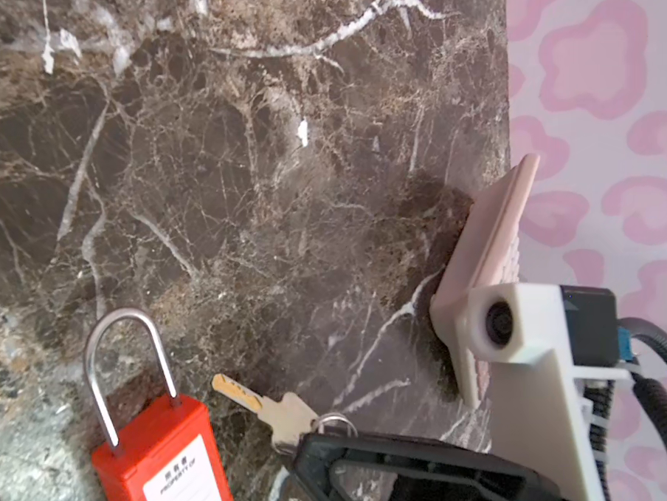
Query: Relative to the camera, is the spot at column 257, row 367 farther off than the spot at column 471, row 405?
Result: No.
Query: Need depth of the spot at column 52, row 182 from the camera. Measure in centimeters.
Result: 13.4 centimeters.
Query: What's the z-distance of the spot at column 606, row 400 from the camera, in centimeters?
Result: 23.7 centimeters.
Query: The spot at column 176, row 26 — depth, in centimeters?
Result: 17.4 centimeters.
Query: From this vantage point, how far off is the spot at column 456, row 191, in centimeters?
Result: 40.1 centimeters.
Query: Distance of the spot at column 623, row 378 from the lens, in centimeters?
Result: 23.9 centimeters.
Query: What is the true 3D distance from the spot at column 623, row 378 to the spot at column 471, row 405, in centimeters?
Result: 19.2 centimeters.
